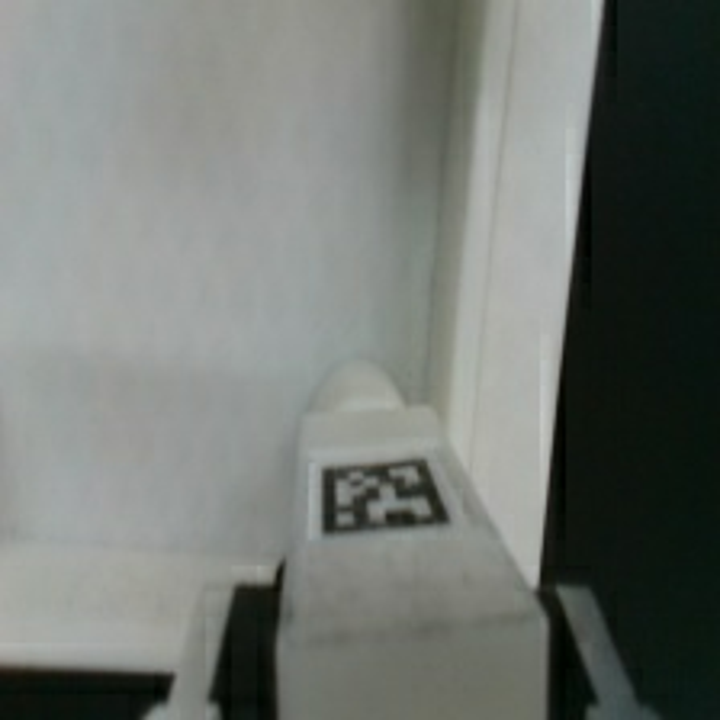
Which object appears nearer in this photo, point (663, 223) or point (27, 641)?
point (27, 641)

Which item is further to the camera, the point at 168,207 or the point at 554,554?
the point at 554,554

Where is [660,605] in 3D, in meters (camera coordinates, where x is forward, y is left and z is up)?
(0.170, -0.098, -0.047)

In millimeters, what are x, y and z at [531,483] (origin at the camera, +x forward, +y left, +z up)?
(131, -43, -19)

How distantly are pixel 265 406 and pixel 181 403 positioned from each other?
23 millimetres

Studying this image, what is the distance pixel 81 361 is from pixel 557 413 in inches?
5.45

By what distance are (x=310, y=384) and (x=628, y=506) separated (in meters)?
0.105

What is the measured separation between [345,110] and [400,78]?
0.052 ft

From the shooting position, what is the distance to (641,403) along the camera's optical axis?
16.1cm

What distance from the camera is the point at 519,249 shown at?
4.85 inches

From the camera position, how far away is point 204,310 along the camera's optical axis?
0.142m

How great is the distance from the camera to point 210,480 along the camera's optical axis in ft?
0.485

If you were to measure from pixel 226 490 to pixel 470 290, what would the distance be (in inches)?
3.05

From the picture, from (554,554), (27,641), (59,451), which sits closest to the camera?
(27,641)

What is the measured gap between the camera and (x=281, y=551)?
0.153m

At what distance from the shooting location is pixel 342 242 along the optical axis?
0.474ft

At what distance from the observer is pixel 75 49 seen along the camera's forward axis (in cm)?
13.0

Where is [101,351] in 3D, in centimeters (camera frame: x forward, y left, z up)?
(14.0, 7.2, 0.0)

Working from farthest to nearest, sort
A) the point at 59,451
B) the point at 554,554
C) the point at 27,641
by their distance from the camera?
the point at 554,554, the point at 59,451, the point at 27,641

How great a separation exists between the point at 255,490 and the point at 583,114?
0.104 m

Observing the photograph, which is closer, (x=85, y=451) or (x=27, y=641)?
(x=27, y=641)

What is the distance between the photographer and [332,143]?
0.141 metres

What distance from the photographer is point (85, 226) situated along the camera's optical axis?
0.136 m
